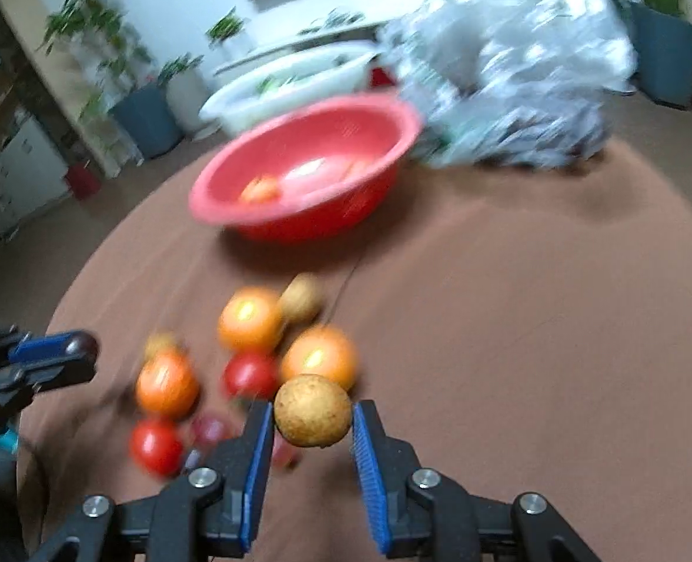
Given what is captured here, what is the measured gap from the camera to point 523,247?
21.7 cm

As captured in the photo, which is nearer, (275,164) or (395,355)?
(395,355)

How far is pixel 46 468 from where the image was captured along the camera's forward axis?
0.620 feet

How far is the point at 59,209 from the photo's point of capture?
2.683m

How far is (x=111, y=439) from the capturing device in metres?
0.195

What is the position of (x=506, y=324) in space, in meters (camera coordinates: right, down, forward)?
(0.088, 0.022, 0.183)

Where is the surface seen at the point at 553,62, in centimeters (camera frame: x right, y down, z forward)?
(13.8, -14.7, 17.6)

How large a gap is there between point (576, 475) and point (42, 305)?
226.3cm

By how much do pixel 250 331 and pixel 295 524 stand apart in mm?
104

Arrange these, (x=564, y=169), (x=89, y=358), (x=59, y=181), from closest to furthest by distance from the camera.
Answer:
1. (x=89, y=358)
2. (x=564, y=169)
3. (x=59, y=181)

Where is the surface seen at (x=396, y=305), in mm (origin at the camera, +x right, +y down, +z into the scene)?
(30, 15, 213)

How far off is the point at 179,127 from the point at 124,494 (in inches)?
103.14

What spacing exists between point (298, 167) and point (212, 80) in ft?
7.158

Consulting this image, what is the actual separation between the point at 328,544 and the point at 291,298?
0.445 ft

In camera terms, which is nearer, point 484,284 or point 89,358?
point 89,358

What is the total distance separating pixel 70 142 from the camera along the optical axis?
7.552 feet

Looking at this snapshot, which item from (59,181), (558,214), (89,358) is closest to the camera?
(89,358)

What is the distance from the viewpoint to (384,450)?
9.0 cm

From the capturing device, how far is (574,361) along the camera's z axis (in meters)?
0.156

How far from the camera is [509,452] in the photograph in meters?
0.138

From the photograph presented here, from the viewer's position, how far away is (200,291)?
276 mm

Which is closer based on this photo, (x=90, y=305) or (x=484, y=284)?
(x=484, y=284)
